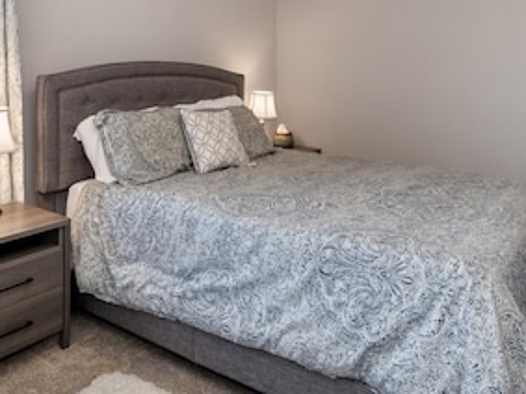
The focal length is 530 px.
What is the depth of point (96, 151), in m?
2.79
